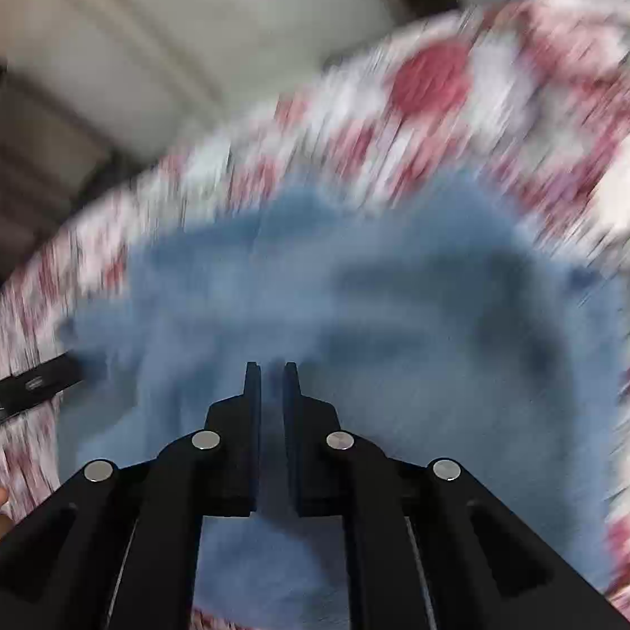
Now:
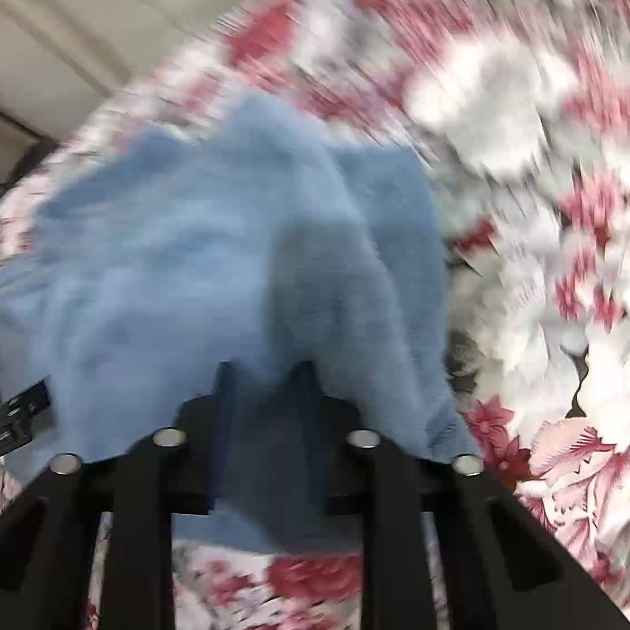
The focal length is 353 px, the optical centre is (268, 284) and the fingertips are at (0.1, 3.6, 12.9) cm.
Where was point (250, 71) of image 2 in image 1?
[418, 129]
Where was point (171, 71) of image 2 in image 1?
[307, 109]
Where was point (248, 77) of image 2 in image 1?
[413, 136]
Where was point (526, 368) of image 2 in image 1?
out of view
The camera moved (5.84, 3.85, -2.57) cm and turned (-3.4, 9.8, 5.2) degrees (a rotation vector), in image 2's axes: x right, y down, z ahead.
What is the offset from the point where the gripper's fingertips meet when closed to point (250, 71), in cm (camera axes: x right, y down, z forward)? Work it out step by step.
Same point in image 1: (418, 129)
Lens distortion: too large to triangulate
Depth by eye ≈ 20.4 cm
Right of the camera ≈ -1.2 cm
Down from the camera ≈ -14.2 cm
From the fingertips = (right, down, depth) - fingertips = (-1.2, -14.2, 20.4) - (0.1, 3.6, 12.9) = (-1.3, -17.8, 7.5) cm
Between the fingers? no
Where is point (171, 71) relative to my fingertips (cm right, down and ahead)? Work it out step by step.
Same point in image 1: (307, 109)
Lens distortion: too large to triangulate
Depth by eye ≈ 24.5 cm
Right of the camera ≈ -8.1 cm
Down from the camera ≈ -17.7 cm
From the fingertips = (right, down, depth) - fingertips = (-8.1, -17.7, 24.5) - (0.1, 3.6, 12.9) = (-8.2, -21.3, 11.6) cm
Between the fingers? no
